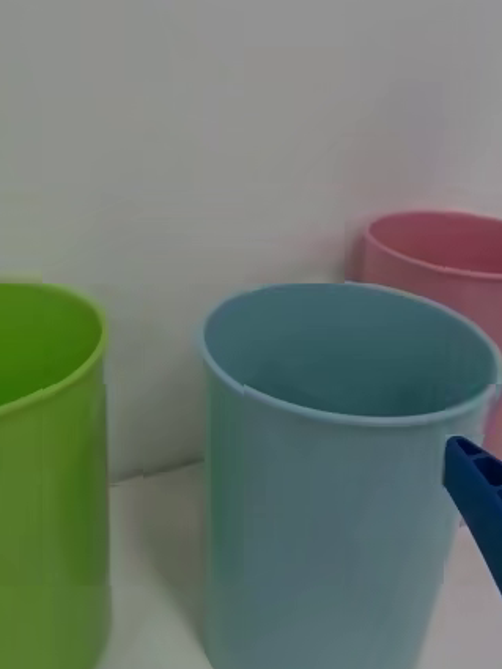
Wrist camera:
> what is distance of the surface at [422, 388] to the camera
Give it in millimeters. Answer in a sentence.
The depth is 403 mm.
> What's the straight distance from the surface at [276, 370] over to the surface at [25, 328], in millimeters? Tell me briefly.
Close to 172 mm.
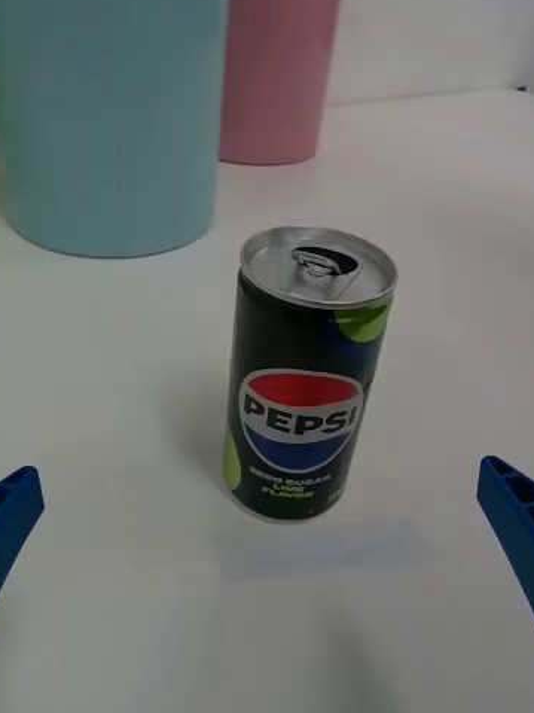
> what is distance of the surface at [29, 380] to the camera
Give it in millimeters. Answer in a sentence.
The depth is 285 mm.
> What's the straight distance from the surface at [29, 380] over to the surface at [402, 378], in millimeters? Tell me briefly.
Close to 188 mm.
